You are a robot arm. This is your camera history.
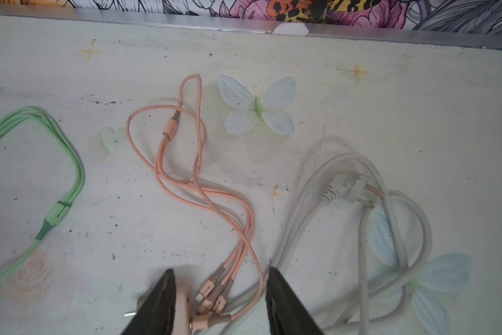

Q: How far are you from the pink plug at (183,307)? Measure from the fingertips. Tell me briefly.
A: 132 millimeters away.
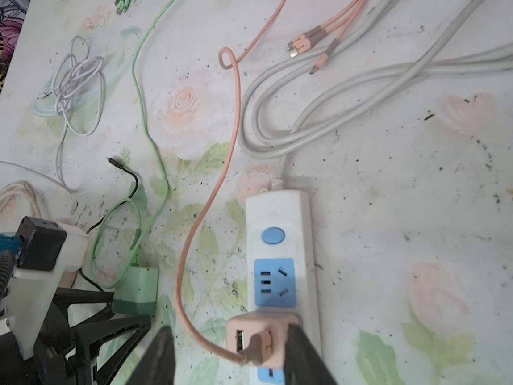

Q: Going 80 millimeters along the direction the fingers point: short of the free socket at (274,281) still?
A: Yes
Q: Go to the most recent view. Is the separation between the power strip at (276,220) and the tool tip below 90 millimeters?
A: No
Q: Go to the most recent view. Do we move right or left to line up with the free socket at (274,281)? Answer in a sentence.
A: The answer is right.
